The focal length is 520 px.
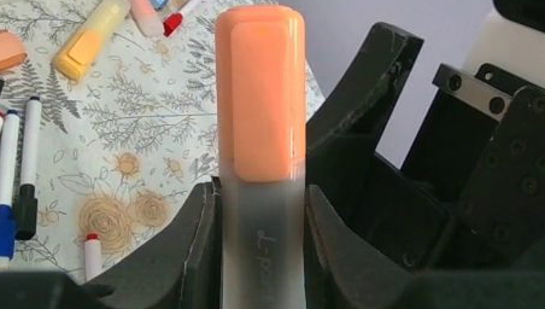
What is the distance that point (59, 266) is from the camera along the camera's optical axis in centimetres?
32.2

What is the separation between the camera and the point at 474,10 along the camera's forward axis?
0.629 meters

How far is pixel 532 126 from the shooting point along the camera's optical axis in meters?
0.160

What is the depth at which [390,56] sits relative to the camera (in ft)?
0.626

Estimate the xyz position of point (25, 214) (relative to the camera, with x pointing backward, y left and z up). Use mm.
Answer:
(-308, 146, -35)

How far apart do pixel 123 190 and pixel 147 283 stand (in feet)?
1.050

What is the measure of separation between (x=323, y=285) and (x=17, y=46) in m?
0.346

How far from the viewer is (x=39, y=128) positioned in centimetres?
35.8

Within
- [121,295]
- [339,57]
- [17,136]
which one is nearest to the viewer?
[121,295]

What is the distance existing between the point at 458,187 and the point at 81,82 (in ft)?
1.030

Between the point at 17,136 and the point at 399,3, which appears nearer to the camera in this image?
the point at 17,136

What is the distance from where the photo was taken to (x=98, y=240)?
1.114ft

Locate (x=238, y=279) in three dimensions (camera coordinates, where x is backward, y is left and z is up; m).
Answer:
(-0.141, 0.009, -0.033)

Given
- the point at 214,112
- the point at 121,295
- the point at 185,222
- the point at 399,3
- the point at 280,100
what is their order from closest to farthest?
the point at 121,295 < the point at 185,222 < the point at 280,100 < the point at 214,112 < the point at 399,3

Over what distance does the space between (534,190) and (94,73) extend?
35.5 centimetres

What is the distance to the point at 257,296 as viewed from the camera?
0.467ft

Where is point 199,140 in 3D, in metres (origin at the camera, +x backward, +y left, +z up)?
(-0.471, 0.066, 0.013)

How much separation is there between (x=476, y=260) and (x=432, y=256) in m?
0.015

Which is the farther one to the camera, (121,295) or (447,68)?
(447,68)

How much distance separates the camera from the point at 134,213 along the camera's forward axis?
0.382 meters

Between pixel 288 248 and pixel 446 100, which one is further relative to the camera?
pixel 446 100

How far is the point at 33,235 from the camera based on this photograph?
0.310 meters

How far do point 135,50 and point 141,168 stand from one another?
0.125 meters
